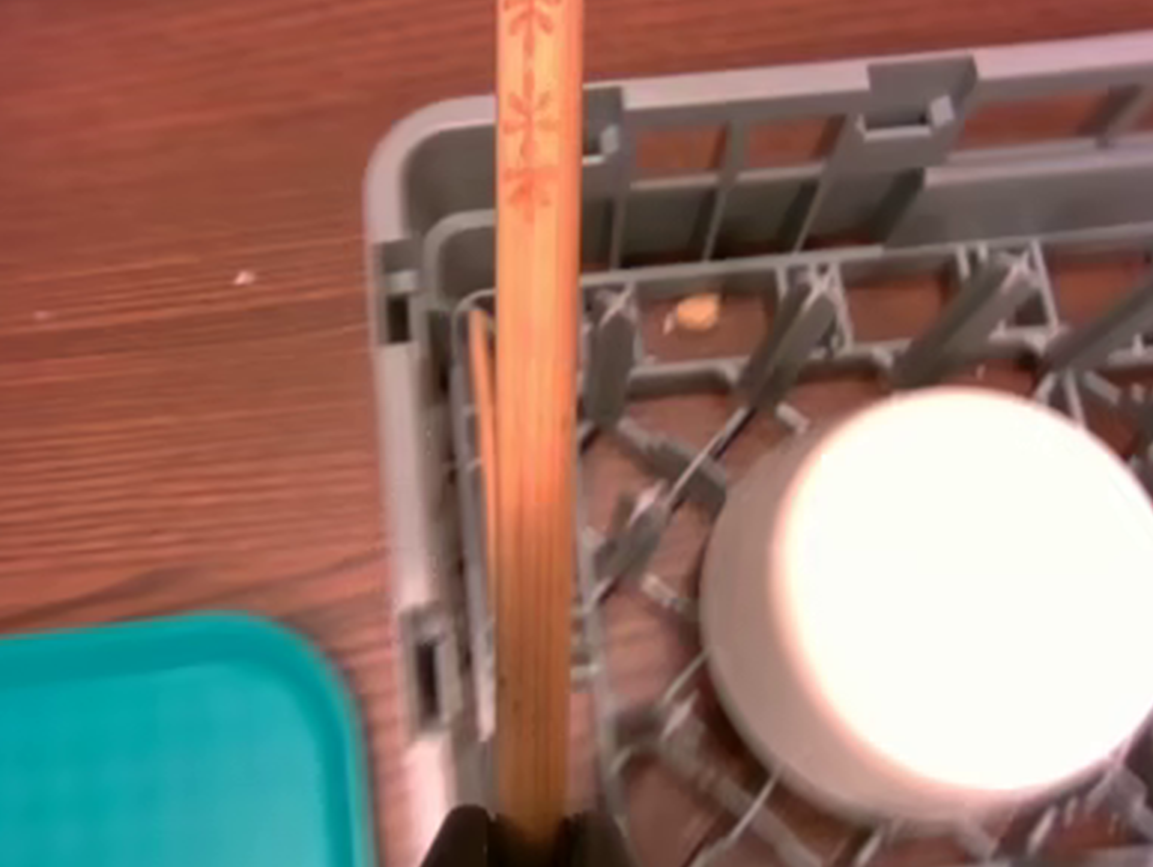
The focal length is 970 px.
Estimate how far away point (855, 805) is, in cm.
24.9
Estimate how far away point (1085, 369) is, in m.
0.311
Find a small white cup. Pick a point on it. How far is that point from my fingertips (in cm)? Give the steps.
Where the fingertips would meet: at (524, 866), depth: about 9.5 cm
Small white cup: at (942, 563), depth: about 23.2 cm
Forward = object depth - fingertip depth = 23.2 - 9.5 = 13.7 cm
Right of the fingertips: about 10.0 cm
Down from the fingertips: about -2.2 cm
Straight-line distance = sqrt(forward^2 + right^2 + down^2) = sqrt(13.7^2 + 10.0^2 + (-2.2)^2) = 17.1 cm
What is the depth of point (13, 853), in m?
0.308
